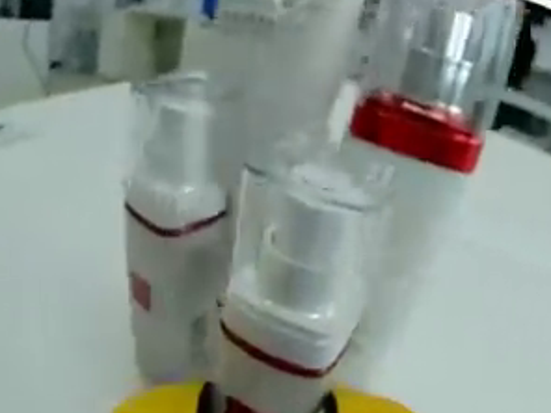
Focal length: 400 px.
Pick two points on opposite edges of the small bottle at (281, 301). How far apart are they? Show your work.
Physical size ≈ 3.0 cm
Opposite edges: (228, 290), (357, 317)
Apparent size = √((357 − 228)² + (317 − 290)²) = 132 px
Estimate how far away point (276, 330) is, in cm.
8.1
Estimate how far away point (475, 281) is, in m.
0.26
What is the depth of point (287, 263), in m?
0.08
